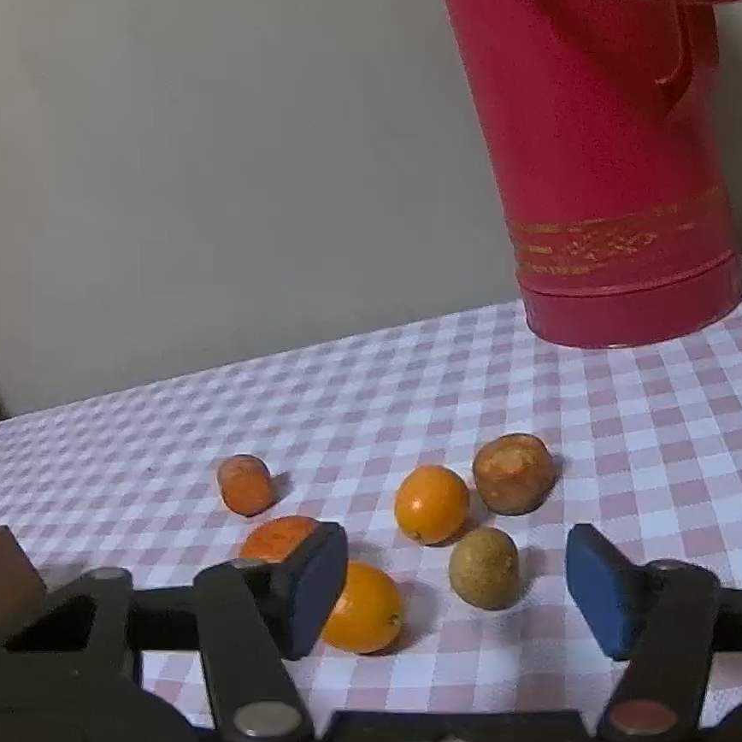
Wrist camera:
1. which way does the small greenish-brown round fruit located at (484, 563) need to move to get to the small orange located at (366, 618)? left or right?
Left.
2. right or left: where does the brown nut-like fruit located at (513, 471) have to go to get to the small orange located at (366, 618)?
Left.
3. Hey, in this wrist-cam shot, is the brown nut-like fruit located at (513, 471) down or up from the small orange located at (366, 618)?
Up.
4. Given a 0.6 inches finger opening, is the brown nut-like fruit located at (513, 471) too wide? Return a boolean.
True
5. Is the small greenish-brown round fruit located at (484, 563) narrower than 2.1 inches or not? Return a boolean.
True
